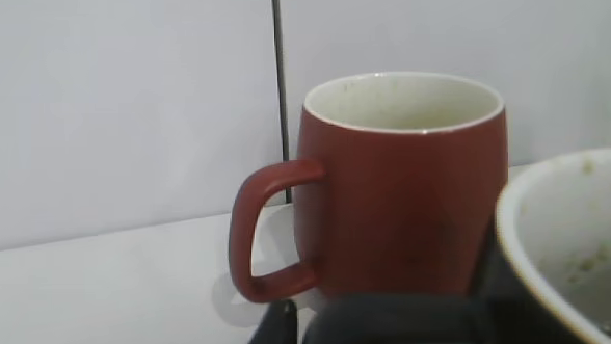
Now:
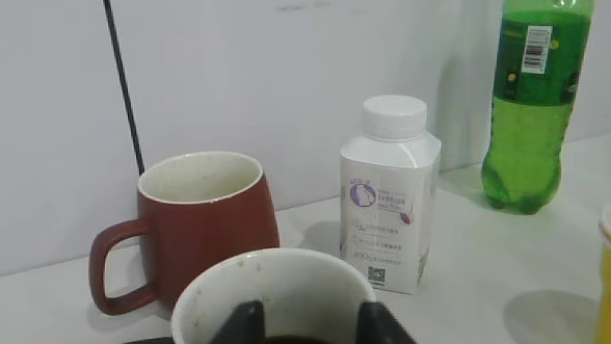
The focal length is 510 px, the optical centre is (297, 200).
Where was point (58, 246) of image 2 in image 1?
[170, 202]
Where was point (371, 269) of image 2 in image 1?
out of view
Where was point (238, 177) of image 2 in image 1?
[439, 112]
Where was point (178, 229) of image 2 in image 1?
[373, 175]
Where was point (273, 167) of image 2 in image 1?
hidden
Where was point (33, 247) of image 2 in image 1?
[139, 200]
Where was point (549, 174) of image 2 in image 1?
out of view
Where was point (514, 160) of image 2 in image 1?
out of view
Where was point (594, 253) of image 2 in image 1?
out of view
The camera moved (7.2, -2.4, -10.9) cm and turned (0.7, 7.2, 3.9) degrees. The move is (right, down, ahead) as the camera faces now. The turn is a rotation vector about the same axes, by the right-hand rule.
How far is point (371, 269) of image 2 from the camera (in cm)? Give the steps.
Match in image 1: out of view, so can't triangulate
Estimated depth ≈ 33.7 cm
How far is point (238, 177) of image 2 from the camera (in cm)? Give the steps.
Match in image 1: (439, 112)
Lens distortion: small
Corrected for the turn = (439, 112) rotated by (-0.7, -7.2, -3.9) degrees = (366, 114)
Parallax in x = 366 − 238 = 128 px
Pixels from centre = 366 − 297 = 69 px
Depth = (focal length × move right − pixels from centre × move ahead) ÷ parallax = (510 × 7.2 − 69 × (-10.9)) ÷ 128 = (3672 − (-752.1)) ÷ 128 = 4424.1 ÷ 128 = 34.6 cm
